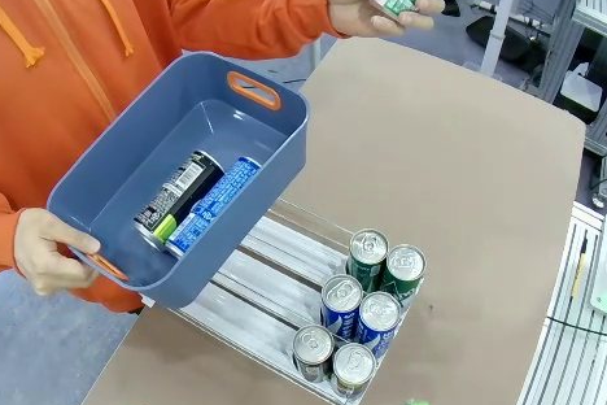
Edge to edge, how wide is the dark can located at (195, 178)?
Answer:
1.7 inches.
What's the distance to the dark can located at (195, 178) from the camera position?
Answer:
19.9 inches.
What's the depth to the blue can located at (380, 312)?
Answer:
22.1 inches.
